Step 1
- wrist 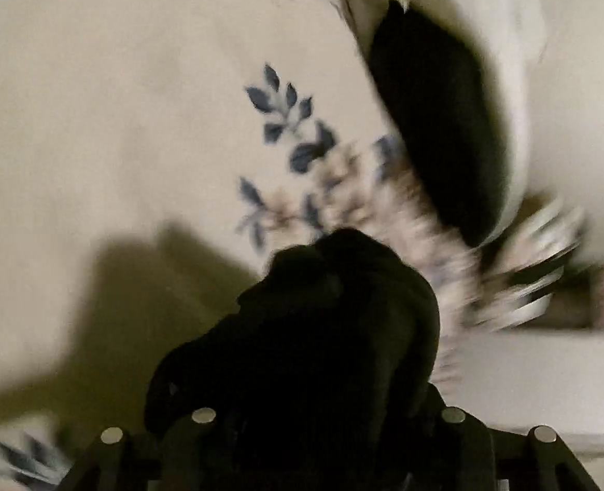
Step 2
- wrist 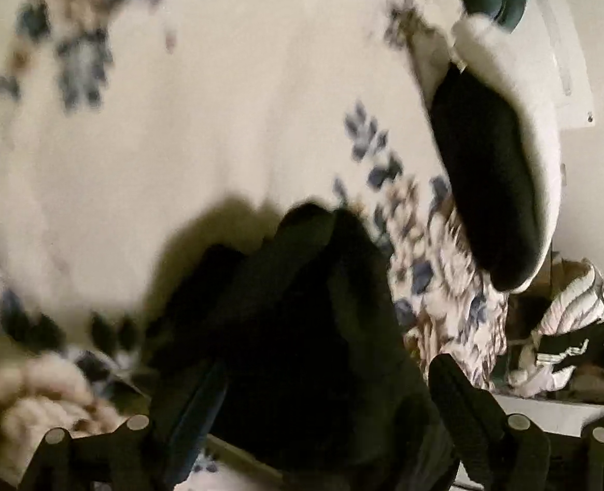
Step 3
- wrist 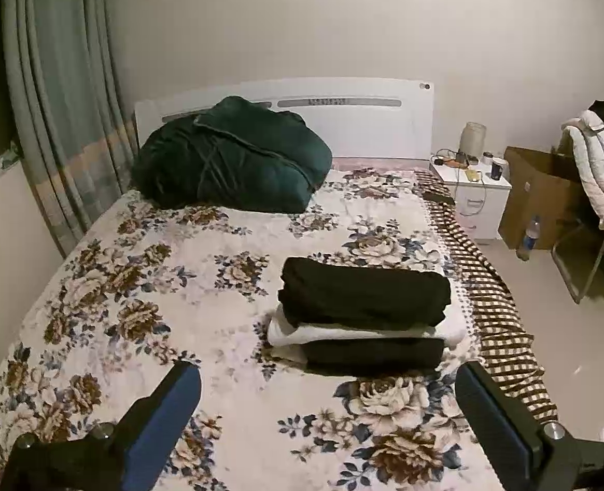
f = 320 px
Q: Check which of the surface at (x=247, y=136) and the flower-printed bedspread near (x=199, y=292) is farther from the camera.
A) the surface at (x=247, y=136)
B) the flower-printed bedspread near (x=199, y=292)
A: A)
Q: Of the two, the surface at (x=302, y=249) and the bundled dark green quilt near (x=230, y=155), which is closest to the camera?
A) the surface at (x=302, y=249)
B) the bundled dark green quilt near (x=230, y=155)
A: A)
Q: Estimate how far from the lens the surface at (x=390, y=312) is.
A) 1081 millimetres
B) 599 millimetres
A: B)
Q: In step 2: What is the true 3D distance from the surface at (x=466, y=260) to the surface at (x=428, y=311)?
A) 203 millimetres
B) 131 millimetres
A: B)
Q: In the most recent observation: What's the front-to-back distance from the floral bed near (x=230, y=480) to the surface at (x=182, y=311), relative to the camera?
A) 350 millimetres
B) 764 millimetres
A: A)
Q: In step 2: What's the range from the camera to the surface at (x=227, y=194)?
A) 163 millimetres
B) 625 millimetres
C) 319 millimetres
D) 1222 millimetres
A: A)
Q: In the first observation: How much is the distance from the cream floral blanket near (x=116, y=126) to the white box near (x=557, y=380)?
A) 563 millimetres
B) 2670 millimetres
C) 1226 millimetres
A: B)
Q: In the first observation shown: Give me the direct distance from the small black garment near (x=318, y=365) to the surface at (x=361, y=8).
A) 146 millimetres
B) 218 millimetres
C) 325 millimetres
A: C)
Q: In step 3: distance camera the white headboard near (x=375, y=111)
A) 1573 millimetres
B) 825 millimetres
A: A)
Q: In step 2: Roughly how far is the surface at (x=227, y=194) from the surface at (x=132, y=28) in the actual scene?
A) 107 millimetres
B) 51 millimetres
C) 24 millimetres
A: A)
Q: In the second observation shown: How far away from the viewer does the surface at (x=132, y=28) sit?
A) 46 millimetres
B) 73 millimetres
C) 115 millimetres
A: C)
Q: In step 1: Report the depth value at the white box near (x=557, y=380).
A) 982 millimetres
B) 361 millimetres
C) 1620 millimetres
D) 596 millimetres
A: C)
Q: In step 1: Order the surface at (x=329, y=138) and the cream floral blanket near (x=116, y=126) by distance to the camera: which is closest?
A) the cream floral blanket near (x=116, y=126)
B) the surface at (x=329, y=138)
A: A)
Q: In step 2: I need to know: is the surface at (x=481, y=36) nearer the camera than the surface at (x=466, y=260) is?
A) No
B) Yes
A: B)
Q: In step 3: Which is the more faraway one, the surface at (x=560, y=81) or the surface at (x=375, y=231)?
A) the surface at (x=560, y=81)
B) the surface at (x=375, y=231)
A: A)
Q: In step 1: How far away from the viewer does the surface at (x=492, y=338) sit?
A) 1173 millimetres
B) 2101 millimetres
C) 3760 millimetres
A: B)
